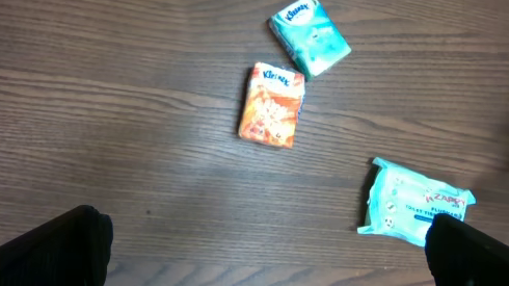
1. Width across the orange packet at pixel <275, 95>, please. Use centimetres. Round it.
5 cm
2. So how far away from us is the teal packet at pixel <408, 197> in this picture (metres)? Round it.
0.34 m
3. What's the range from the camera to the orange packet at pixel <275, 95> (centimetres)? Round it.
32 cm
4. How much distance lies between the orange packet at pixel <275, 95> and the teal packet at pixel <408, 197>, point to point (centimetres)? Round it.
17 cm
